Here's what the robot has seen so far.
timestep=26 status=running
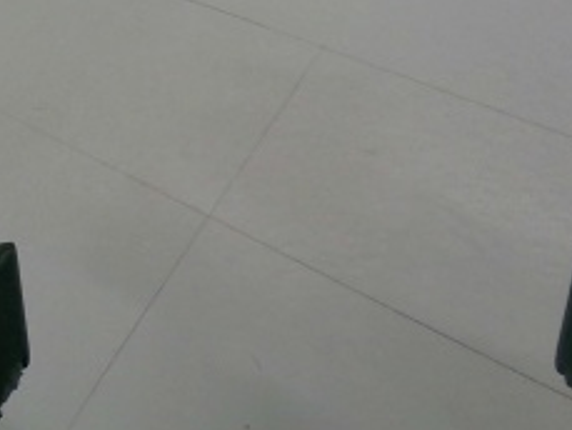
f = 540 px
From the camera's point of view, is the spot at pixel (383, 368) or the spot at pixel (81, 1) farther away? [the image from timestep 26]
the spot at pixel (81, 1)
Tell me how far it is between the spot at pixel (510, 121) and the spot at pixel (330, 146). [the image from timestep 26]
~7.0 centimeters
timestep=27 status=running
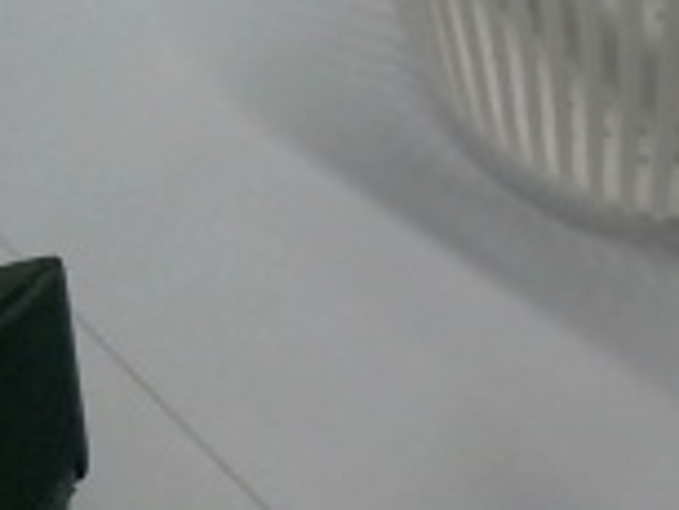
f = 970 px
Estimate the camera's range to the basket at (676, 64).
~15.0 centimeters
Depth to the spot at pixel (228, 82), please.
~25.8 centimeters
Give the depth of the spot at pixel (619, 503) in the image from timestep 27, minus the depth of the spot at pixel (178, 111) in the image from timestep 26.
-4.7 centimeters
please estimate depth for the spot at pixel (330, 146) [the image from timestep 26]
~21.8 centimeters
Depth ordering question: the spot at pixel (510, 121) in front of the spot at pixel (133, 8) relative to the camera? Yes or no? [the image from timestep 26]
yes
